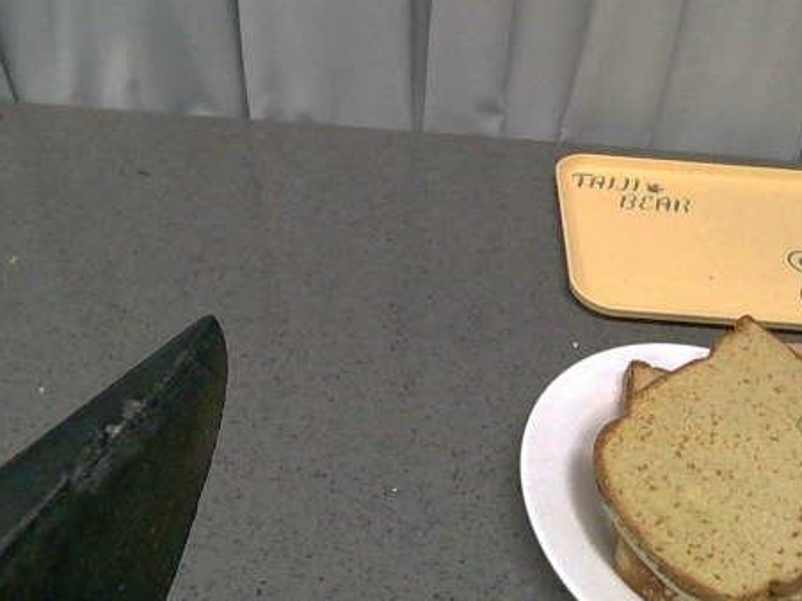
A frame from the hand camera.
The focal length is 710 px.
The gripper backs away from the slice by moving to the left.
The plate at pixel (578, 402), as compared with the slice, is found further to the left in the image.
